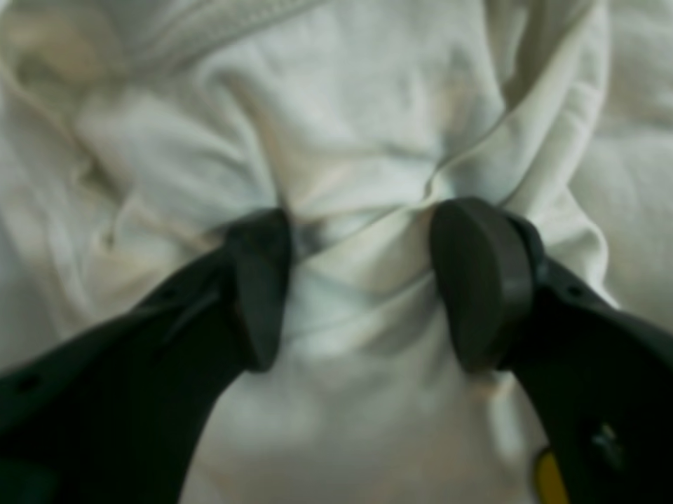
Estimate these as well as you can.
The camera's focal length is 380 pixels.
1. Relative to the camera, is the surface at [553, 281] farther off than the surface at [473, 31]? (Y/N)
N.
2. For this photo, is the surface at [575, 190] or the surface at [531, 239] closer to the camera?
surface at [531, 239]
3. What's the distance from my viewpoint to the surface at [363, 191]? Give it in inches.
4.4
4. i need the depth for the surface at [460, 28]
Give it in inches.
4.1
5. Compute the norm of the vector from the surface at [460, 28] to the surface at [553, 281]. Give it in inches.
3.0
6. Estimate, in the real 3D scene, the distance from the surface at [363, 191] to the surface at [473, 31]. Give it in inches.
2.1
